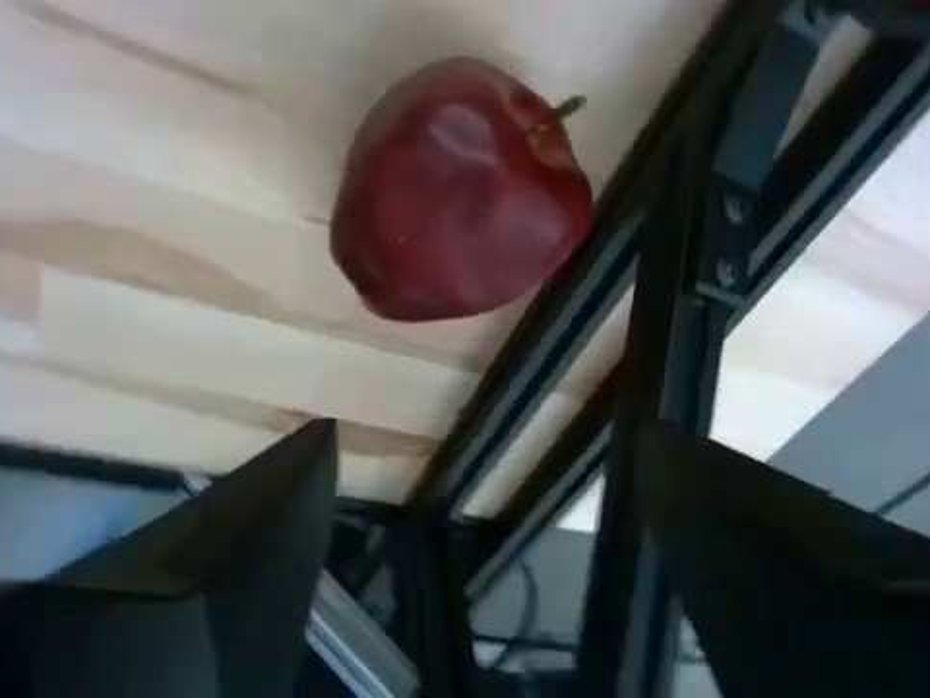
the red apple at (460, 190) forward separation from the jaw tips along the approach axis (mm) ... 64
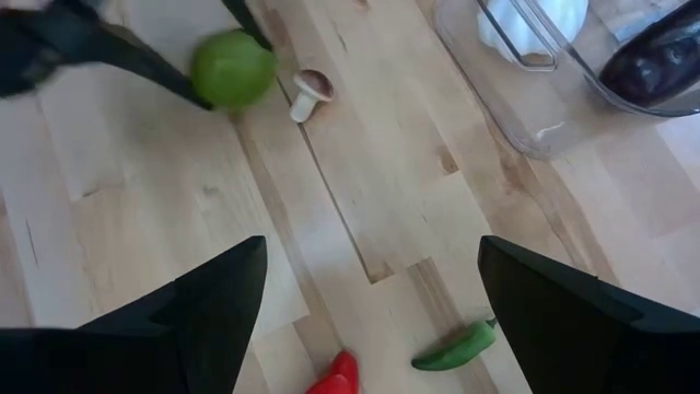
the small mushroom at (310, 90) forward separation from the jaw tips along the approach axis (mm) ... 148
